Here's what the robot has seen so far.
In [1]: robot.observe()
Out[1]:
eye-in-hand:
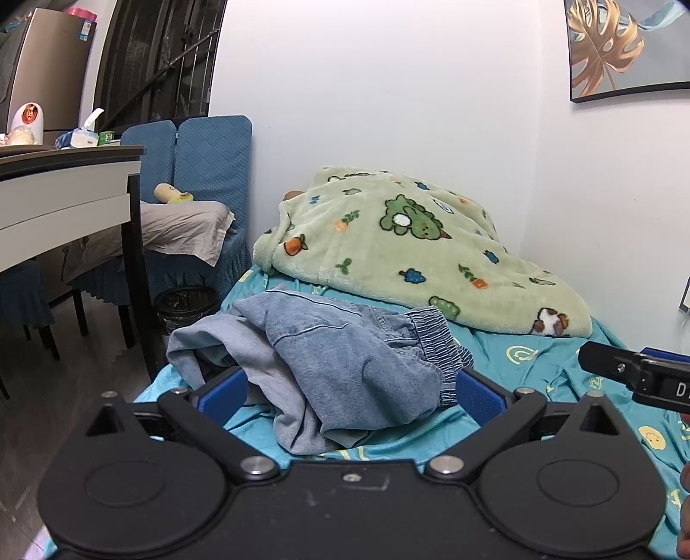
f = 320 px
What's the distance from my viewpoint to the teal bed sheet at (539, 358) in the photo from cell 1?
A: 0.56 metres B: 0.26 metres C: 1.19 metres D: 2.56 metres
A: 0.56 metres

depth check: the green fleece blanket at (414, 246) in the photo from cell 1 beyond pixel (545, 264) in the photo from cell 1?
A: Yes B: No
B: No

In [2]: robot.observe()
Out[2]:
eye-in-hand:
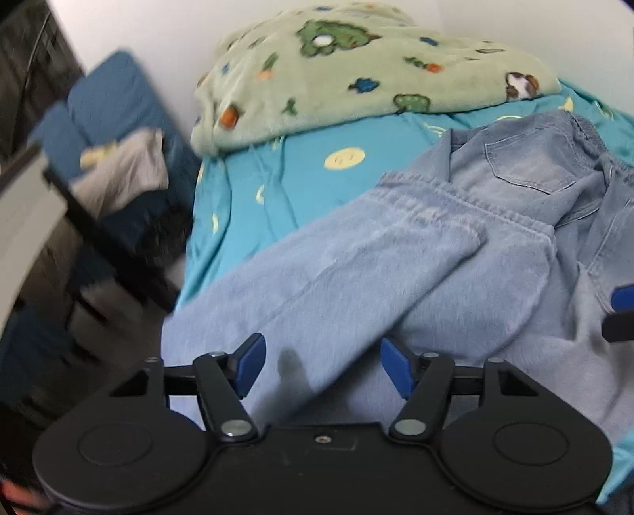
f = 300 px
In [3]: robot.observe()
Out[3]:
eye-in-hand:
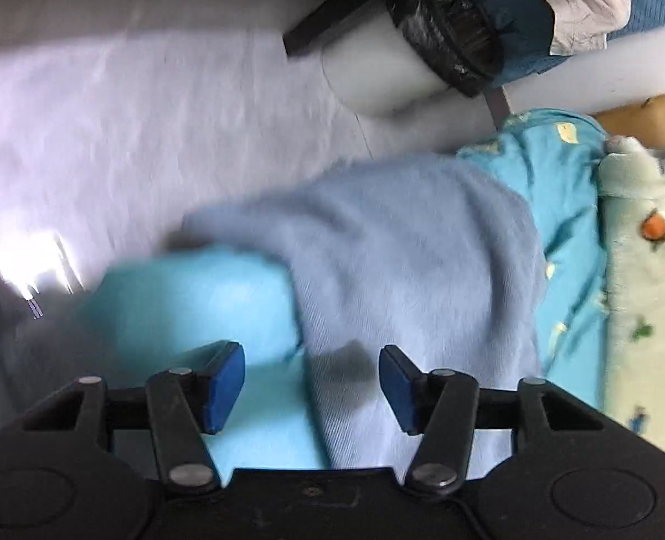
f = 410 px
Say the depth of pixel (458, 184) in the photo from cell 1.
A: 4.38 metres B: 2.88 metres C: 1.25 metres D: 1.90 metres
C: 1.25 metres

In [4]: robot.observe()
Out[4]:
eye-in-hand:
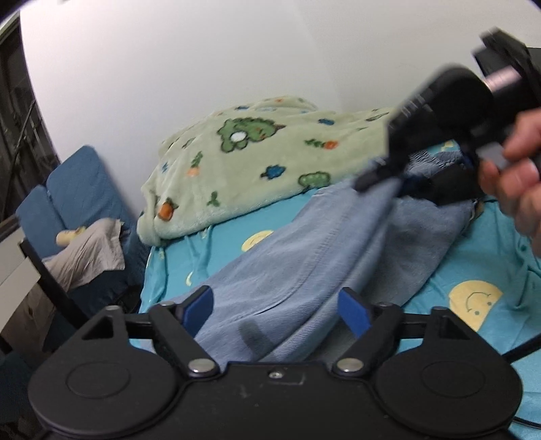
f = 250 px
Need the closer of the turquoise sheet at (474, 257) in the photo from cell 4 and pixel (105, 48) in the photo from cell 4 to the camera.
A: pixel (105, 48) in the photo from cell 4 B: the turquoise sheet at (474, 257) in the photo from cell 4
B: the turquoise sheet at (474, 257) in the photo from cell 4

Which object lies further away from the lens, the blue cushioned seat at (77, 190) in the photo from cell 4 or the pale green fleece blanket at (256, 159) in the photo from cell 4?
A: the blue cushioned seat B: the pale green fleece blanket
A: the blue cushioned seat

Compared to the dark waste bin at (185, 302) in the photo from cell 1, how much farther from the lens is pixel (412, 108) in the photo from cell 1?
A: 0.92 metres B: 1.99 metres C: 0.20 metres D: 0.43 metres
C: 0.20 metres

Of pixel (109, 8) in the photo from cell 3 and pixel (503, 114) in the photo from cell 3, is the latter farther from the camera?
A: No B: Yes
B: Yes

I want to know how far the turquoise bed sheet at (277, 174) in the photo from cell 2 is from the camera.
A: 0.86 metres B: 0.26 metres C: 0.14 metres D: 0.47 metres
D: 0.47 metres

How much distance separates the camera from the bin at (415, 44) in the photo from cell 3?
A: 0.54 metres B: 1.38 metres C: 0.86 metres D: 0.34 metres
A: 0.54 metres

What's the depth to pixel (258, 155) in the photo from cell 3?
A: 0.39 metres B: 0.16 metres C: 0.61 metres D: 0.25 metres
C: 0.61 metres

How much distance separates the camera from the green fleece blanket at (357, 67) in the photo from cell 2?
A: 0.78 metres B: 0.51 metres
B: 0.51 metres

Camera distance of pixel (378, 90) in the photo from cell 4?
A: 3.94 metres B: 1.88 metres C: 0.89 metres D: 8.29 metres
C: 0.89 metres

